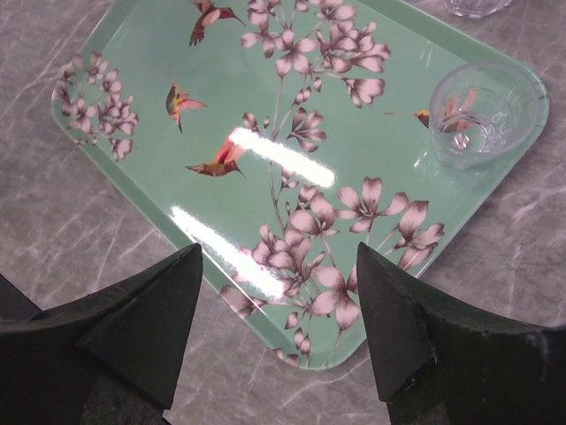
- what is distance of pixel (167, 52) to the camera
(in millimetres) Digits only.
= 389
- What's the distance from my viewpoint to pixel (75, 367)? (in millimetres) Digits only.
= 63
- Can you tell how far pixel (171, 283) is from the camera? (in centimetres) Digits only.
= 11.1
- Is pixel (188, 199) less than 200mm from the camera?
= no
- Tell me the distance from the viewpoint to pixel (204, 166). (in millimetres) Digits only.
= 355
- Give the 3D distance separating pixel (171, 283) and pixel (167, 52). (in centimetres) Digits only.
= 35.7
